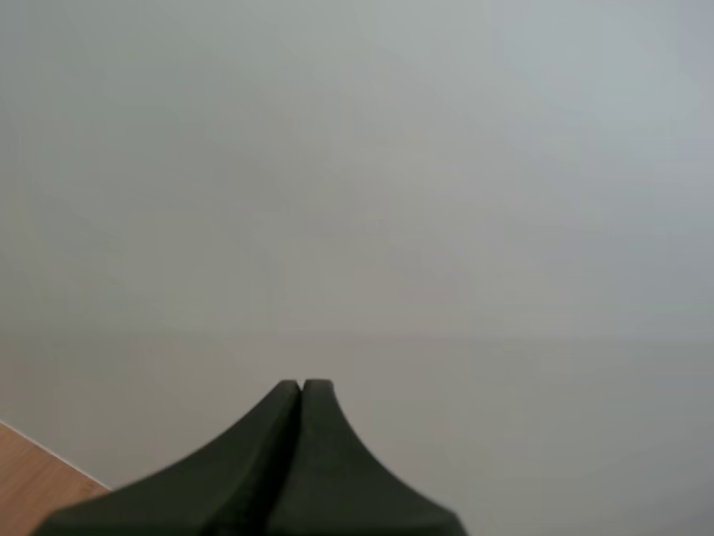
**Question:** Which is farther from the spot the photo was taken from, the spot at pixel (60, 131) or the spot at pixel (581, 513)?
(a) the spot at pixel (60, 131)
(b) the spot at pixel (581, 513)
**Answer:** b

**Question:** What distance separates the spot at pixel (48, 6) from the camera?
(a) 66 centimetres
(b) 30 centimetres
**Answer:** b

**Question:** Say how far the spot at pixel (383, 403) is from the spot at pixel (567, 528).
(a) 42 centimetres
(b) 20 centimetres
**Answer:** b

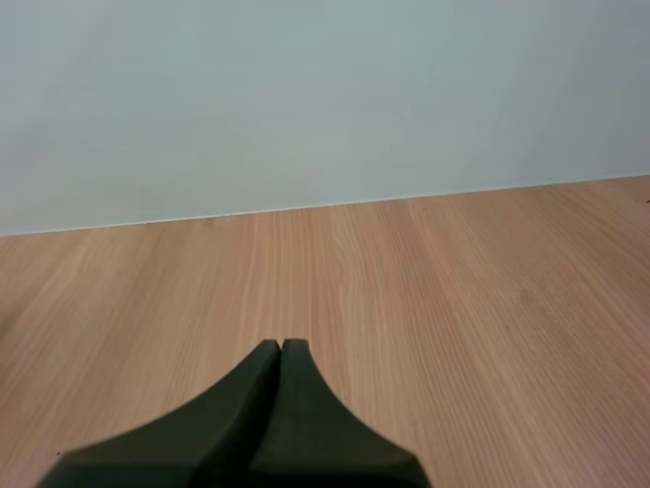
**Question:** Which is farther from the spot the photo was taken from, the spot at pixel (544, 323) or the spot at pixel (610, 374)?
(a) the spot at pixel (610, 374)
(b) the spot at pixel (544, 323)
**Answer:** b

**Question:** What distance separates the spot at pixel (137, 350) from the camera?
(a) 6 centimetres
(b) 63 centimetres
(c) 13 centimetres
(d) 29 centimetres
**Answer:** d

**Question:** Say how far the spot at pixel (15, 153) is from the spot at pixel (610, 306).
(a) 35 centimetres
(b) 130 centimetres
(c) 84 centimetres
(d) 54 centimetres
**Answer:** d

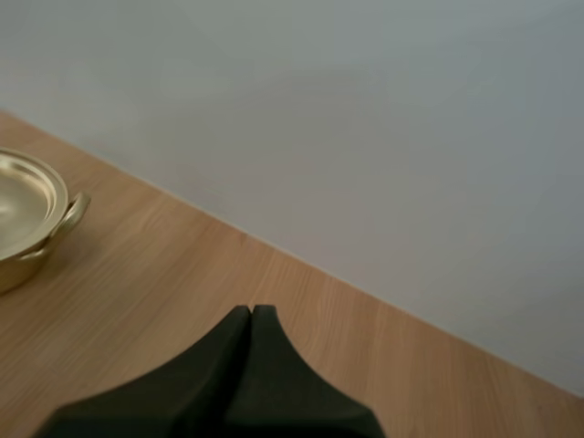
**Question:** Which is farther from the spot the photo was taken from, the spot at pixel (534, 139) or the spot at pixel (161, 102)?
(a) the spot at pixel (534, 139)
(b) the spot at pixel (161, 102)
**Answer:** b

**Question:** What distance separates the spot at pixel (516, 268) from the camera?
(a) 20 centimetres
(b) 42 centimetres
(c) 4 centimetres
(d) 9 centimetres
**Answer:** b

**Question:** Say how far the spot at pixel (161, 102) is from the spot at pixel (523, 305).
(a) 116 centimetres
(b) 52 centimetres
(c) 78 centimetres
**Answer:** b

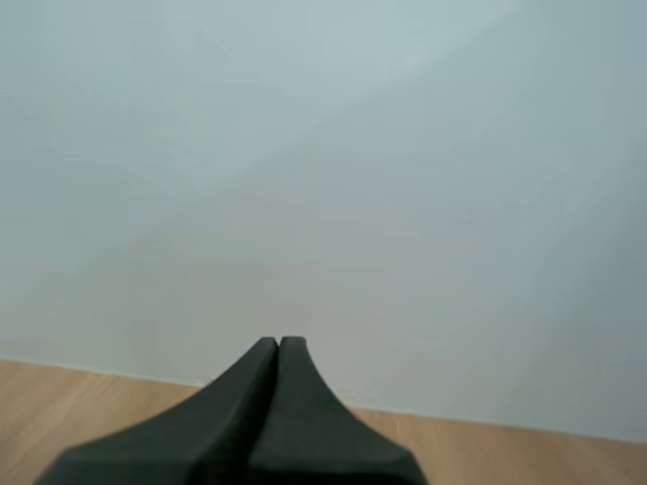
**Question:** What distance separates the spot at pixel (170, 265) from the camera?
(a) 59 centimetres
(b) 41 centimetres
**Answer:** b

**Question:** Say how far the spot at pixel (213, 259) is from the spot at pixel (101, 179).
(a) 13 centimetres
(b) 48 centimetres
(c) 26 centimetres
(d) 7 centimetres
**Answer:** a

